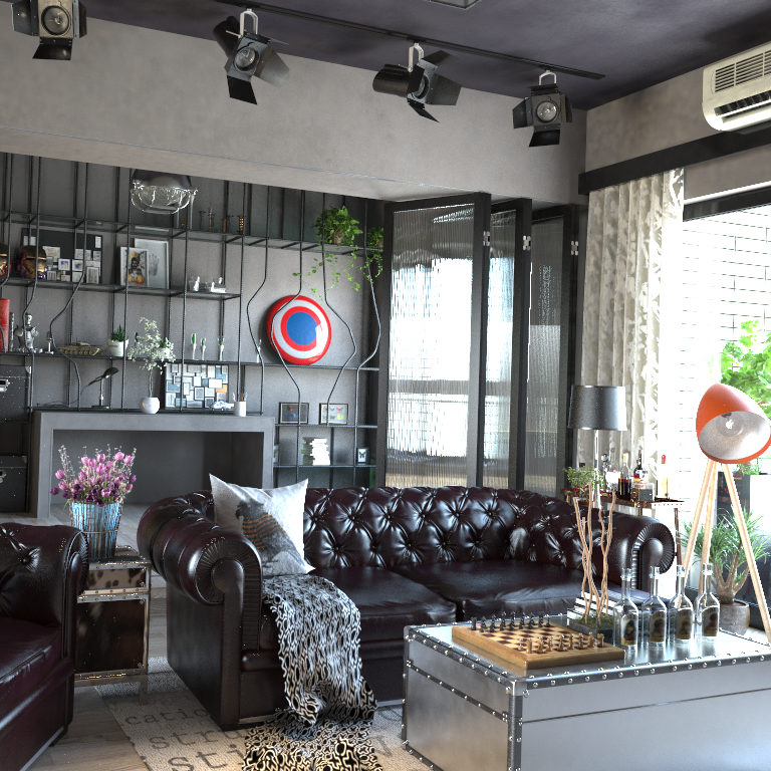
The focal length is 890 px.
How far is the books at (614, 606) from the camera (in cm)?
355.9
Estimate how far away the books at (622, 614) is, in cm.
354.8
